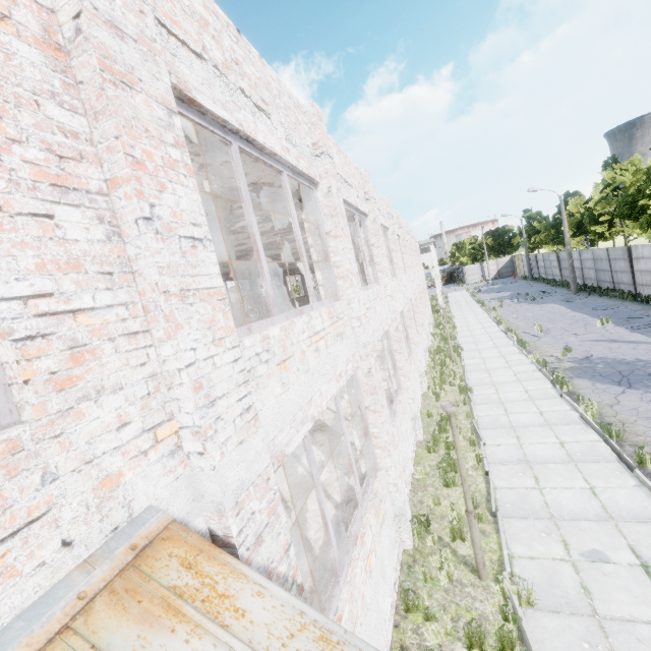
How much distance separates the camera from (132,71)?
6.76 feet

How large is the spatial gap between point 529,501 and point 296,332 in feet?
23.3

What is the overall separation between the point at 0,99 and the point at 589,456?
11600mm

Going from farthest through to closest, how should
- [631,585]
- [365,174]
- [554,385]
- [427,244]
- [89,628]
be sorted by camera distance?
[427,244] > [554,385] > [365,174] > [631,585] > [89,628]

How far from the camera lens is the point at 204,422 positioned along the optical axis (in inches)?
82.7

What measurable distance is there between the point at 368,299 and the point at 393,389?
3079mm

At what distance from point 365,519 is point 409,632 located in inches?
76.3

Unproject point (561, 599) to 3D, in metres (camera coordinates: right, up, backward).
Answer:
(3.79, -4.40, -5.22)

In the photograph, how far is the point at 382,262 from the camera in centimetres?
1034

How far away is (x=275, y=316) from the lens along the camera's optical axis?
383 centimetres

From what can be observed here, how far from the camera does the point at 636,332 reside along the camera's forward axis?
16.5m

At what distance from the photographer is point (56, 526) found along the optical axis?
4.76 feet

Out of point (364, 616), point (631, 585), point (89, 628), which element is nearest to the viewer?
point (89, 628)

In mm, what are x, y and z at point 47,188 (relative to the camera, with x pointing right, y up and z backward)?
(-1420, 698, -1661)

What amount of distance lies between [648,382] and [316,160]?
13470mm

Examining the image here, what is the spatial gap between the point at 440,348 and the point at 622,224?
2587 cm

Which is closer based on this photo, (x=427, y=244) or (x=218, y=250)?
(x=218, y=250)

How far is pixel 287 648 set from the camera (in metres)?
1.44

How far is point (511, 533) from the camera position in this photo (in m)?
6.63

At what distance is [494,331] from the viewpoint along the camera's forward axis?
2314 centimetres

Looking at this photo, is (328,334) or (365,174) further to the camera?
(365,174)

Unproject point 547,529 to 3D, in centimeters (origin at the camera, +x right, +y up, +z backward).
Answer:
(446, -409, -653)

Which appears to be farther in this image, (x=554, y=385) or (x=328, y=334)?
(x=554, y=385)
